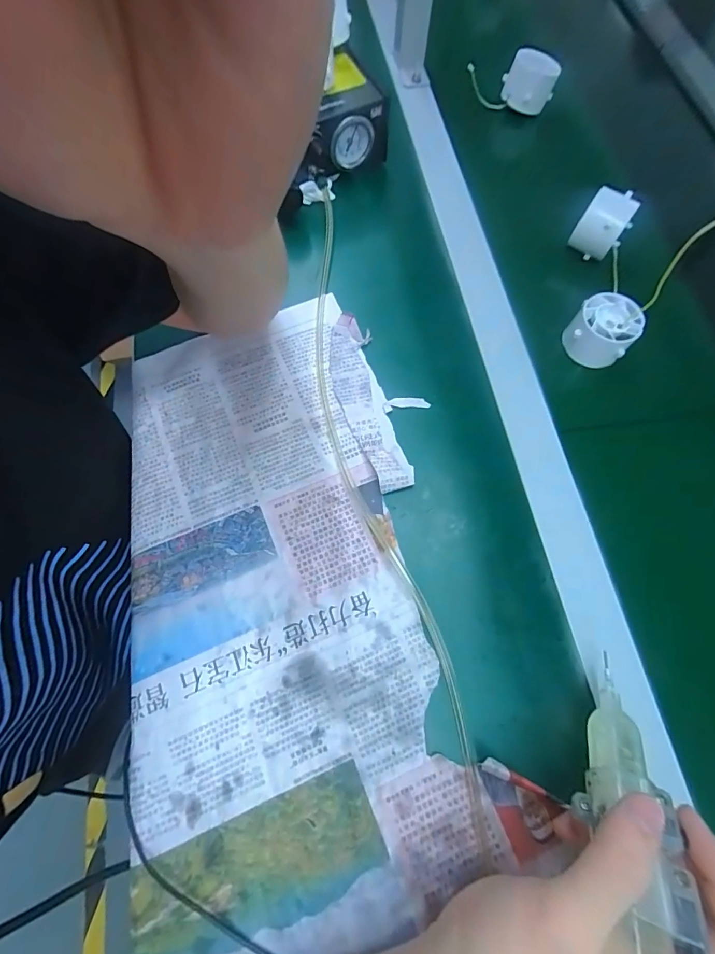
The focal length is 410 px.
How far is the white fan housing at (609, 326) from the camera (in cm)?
35.7
